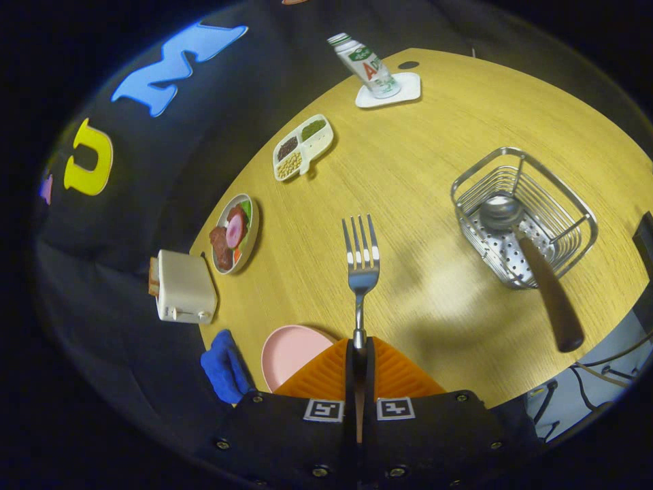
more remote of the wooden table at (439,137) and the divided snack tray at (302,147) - The divided snack tray.
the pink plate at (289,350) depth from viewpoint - 310 mm.
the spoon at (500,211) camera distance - 166 mm.
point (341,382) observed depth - 87 mm.
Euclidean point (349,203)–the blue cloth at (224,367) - 437 mm.
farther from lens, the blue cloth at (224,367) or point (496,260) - The blue cloth at (224,367).
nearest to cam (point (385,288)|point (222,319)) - Point (385,288).
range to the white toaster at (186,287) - 463 mm.
